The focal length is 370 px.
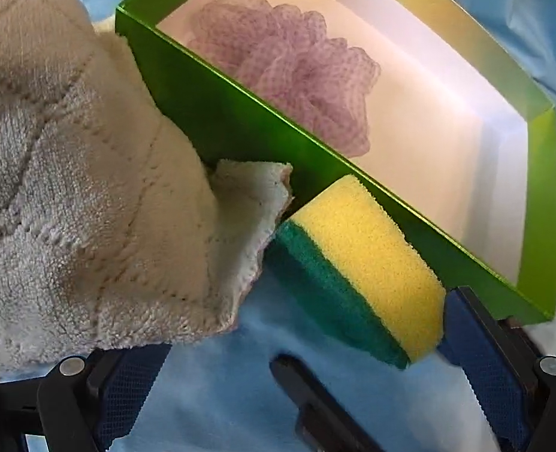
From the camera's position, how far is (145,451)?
0.140 meters

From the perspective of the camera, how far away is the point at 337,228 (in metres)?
0.125

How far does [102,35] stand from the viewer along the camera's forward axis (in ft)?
0.370

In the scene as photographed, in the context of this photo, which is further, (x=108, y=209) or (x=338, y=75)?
(x=338, y=75)

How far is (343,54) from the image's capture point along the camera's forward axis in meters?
0.200

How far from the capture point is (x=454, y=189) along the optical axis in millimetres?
259

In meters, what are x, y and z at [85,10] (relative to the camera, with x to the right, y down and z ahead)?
(-0.070, -0.072, 0.100)

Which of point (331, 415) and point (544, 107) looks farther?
point (544, 107)

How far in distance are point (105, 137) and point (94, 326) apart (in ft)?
0.167

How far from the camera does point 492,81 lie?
261 millimetres

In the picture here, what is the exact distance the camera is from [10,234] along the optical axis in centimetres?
7.7

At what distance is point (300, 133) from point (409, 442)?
192 millimetres

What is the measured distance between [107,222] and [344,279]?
0.078 m

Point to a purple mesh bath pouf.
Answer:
[293, 66]

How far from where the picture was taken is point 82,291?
82 mm

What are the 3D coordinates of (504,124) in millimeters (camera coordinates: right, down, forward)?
(210, -91, 287)

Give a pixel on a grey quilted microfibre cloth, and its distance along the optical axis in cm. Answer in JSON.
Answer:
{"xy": [17, 162], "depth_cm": 7.7}

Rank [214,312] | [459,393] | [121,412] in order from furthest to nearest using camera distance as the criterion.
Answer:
[459,393], [214,312], [121,412]

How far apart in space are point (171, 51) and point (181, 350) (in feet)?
0.427

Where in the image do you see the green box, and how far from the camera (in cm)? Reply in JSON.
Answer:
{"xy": [538, 198], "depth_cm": 22.1}
